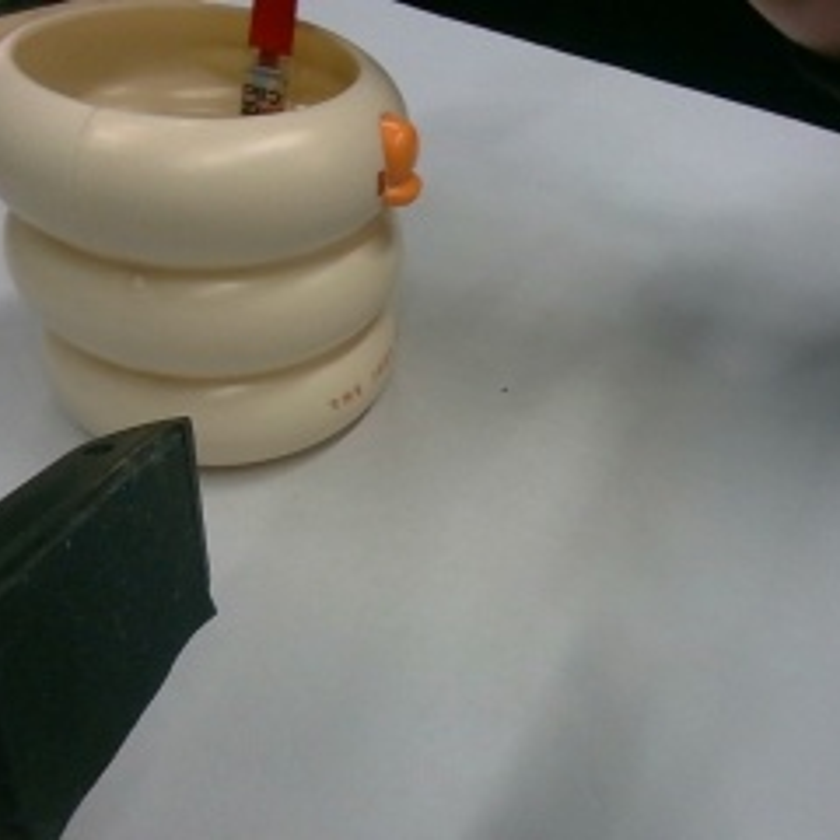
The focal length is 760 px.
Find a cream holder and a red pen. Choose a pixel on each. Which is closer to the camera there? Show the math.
Cream holder: pixel (201, 243), depth ≈ 16.3 cm
Red pen: pixel (260, 96), depth ≈ 20.7 cm
Compare the depths: 16.3 < 20.7
Closer to the camera: cream holder
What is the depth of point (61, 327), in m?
0.19
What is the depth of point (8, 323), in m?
0.25
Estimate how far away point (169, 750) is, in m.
0.16
